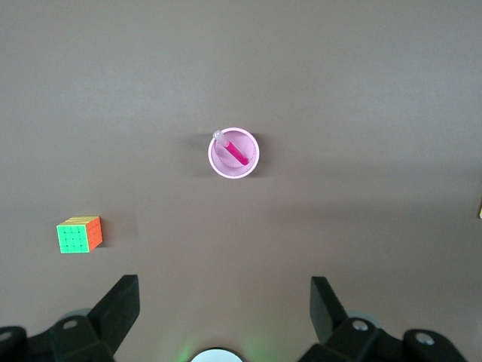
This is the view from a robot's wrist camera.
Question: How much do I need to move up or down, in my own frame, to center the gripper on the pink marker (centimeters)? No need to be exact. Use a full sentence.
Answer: From the hand camera's perspective, the pink marker is offset from the gripper centerline by 12 centimeters up.

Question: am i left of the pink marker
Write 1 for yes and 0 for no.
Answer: 0

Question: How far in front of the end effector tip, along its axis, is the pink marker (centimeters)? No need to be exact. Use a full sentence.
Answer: The approach depth from the fingertips to the pink marker is about 35 centimeters.

